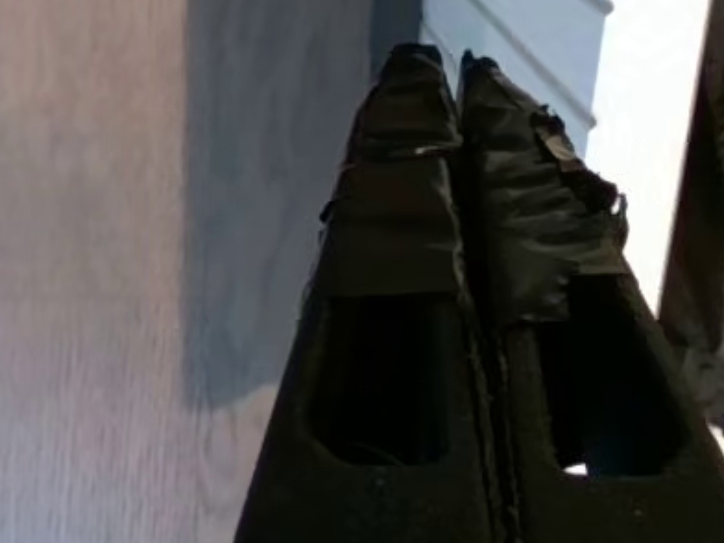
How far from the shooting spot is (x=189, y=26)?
23.79 inches

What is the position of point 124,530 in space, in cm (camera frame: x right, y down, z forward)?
(-14.5, 15.7, 74.0)

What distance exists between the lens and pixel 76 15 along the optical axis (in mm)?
593

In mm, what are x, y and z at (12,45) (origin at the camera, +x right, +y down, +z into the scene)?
(-178, -115, 594)

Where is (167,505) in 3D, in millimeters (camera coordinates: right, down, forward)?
(-119, 141, 737)

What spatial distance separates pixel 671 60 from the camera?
203 millimetres

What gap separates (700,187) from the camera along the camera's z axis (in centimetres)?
28.5

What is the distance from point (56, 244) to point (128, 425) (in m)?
0.124

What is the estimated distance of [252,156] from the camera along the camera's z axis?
64.2 cm

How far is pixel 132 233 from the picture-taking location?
0.652m

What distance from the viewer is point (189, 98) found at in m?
0.622

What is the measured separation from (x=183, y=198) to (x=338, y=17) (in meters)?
0.130

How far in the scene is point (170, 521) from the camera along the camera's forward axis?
743 millimetres

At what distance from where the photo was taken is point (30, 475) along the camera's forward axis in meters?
0.711

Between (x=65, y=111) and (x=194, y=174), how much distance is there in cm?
7.7
